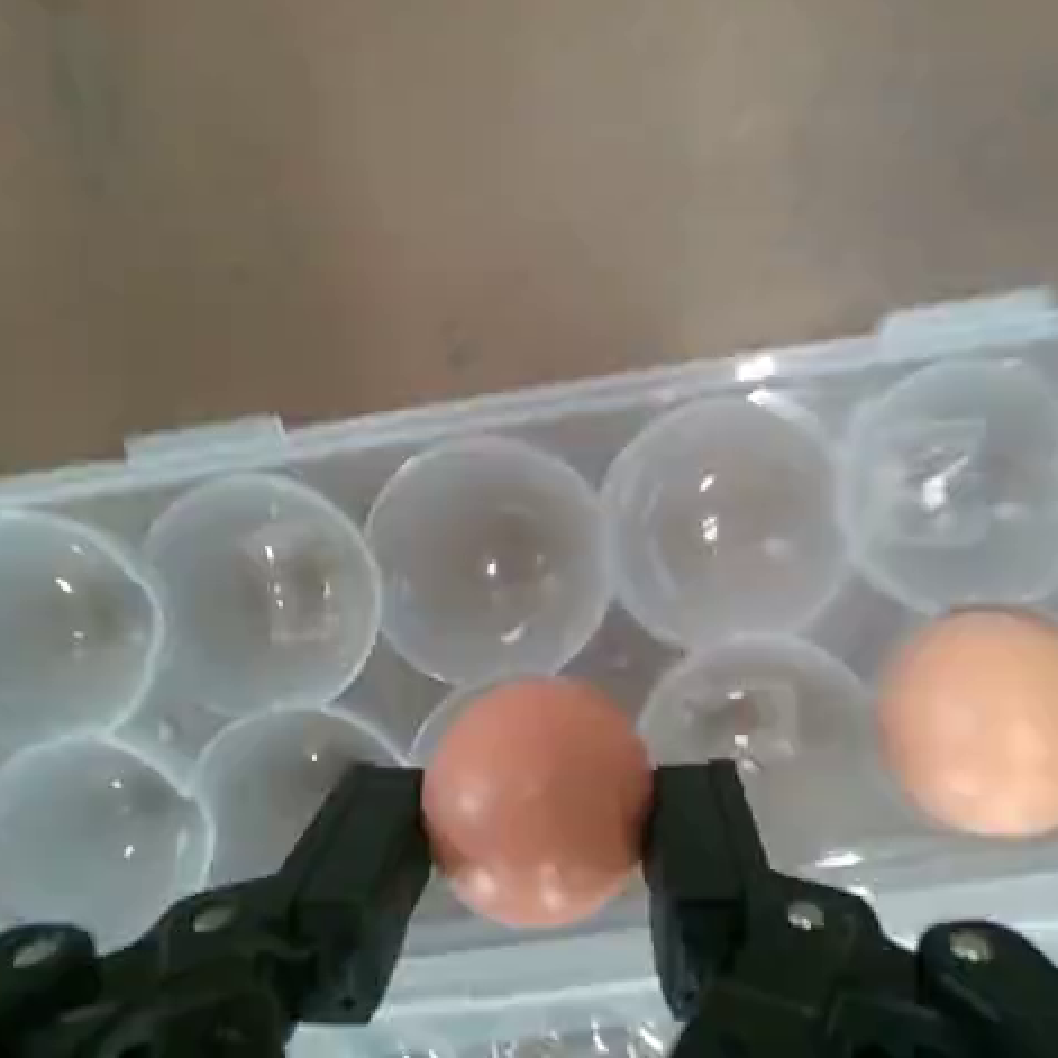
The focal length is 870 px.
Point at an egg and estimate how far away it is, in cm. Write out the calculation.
Position in the image: (537, 778)
Edges: (536, 679), (536, 926)
Apparent size = 926 - 679 = 247 px
Actual size ~ 3.5 cm
Distance from the camera = focal length * actual size / apparent size = 870 * 3.5 / 247 = 12.3 cm
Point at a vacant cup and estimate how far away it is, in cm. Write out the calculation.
Position in the image: (268, 573)
Edges: (244, 475), (291, 706)
Apparent size = sqrt((291 - 244)**2 + (706 - 475)**2) = 236 px
Actual size ~ 5.1 cm
Distance from the camera = focal length * actual size / apparent size = 870 * 5.1 / 236 = 18.8 cm
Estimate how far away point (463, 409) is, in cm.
19.6
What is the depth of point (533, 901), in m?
0.12
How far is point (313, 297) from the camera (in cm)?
19.4
